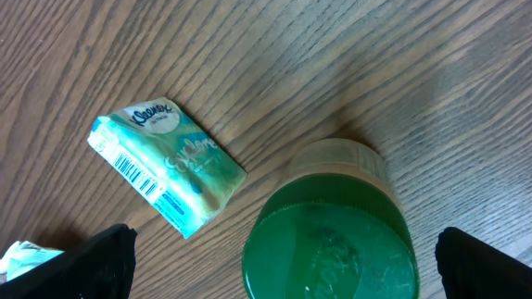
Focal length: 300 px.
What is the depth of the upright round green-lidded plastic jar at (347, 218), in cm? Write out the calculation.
Physical size ≈ 5.2 cm
Endpoints: (258, 218), (403, 218)
Size in the image = 403 - 258 = 145 px
Distance = focal length · physical size / size in the image = 300 · 5.2 / 145 = 10.8 cm
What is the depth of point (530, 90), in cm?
15.6
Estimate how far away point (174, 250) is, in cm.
22.6
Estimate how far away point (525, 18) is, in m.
0.149
